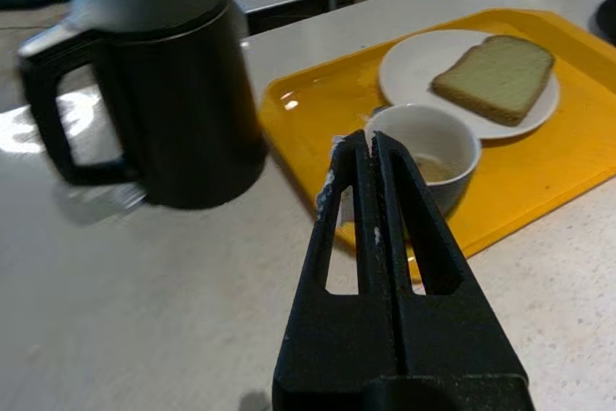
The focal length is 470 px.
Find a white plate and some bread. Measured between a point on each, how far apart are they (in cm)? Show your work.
White plate: at (427, 54), depth ≈ 61.0 cm
Bread: at (494, 81), depth ≈ 55.0 cm
Offset in the image plane ≈ 8.1 cm
Depth offset = 61.0 - 55.0 = 6.0 cm
Distance = √(offset in the image plane² + depth offset²) = √(8.1² + 6.0²) = 10.1 cm
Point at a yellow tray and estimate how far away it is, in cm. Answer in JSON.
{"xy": [614, 125], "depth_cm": 53.6}
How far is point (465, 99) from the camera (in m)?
0.541
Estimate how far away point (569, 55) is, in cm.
61.7
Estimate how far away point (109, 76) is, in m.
0.362
